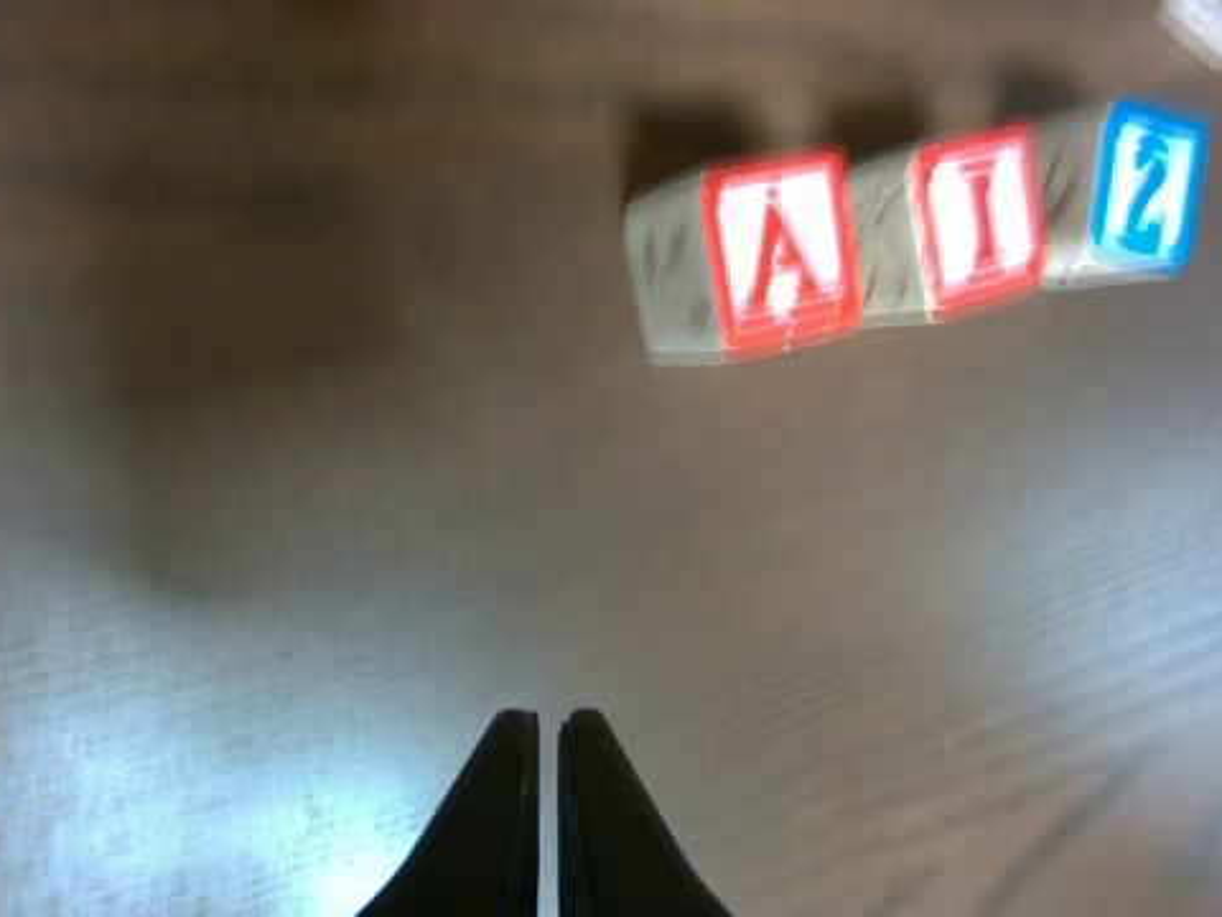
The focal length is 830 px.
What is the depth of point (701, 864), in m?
0.18
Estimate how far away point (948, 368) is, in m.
0.19
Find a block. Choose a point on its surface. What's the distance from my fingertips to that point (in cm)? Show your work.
Where the fingertips would meet: at (535, 753), depth ≈ 9.5 cm
Block: at (744, 263), depth ≈ 13.9 cm
Ahead = object depth - fingertip depth = 13.9 - 9.5 = 4.4 cm
Right of the fingertips ≈ 3.5 cm
Down from the fingertips ≈ -6.7 cm
Straight-line distance = √(ahead² + right² + down²) = √(4.4² + 3.5² + (-6.7)²) = 8.7 cm
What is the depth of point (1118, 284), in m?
0.21
